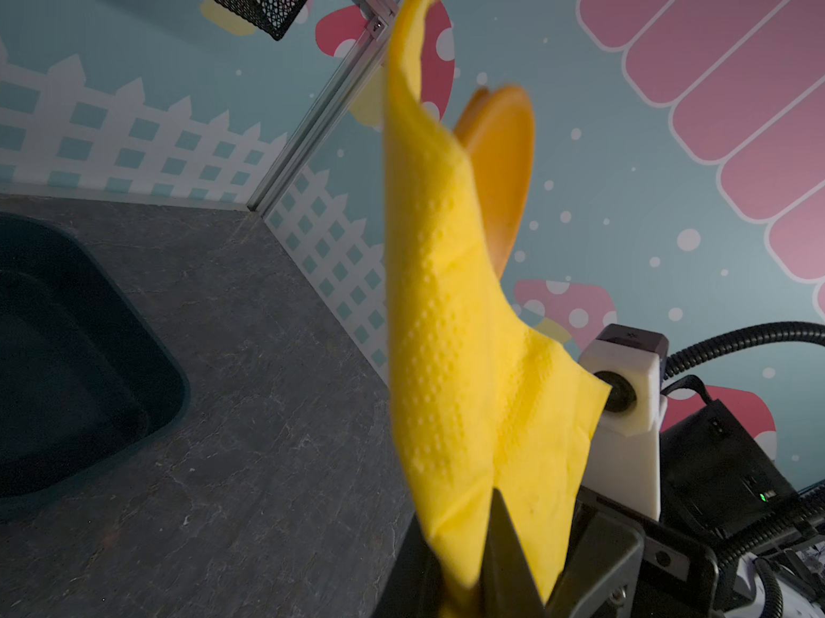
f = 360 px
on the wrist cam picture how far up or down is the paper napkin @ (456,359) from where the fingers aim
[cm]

up: 5.1 centimetres

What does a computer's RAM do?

RAM temporarily holds the data and programs a computer is using so it can get to them quickly.

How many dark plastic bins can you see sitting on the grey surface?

Just one

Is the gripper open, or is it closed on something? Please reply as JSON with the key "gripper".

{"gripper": "closed"}

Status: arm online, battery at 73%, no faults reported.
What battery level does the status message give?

73%

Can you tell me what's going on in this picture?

A robot gripper holds up a yellow napkin-like sheet above a dark grey surface with a dark bin on it, in front of walls decorated with white fences and mushrooms.

